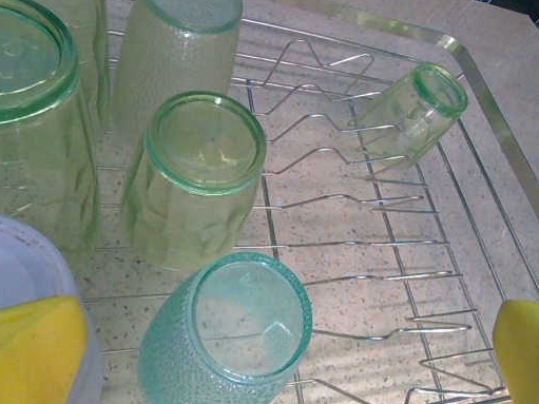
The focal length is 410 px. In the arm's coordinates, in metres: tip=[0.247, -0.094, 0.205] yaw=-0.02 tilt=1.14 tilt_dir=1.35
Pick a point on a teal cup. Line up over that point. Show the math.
Teal cup: at (224, 345)
Spot straight below the gripper: (208, 371)
Gap right in the image ≈ 0.005 m
Gap up in the image ≈ 0.009 m
Image right, in the arm's axes = (cos(yaw), sin(yaw)) = (cos(-0.02), sin(-0.02)) = (1.000, -0.020)
Image up, in the arm's axes = (-sin(yaw), cos(yaw)) = (0.020, 1.000)
Move = gap right × image right + gap up × image up = 0.005 × (1.000, -0.020) + 0.009 × (0.020, 1.000) = (0.005, 0.009) m
Target = tip + move = (0.247, -0.094) + (0.005, 0.009) = (0.252, -0.085) m
Length of the move = √(0.005² + 0.009²) = 0.010 m
Lined up to begin with (within 0.02 m)? 0.010 < 0.02, so yes
